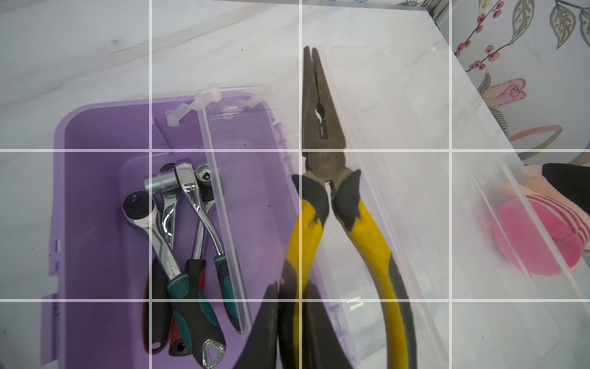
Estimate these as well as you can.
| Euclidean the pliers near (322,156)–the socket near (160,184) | 15.5cm |
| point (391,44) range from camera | 39.4cm |
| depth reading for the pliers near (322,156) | 9.9cm |
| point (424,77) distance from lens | 38.5cm |
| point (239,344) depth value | 18.6cm |
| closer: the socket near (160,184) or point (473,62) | The socket near (160,184) |
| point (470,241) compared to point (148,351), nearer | Point (148,351) |
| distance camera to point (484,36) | 45.0cm |
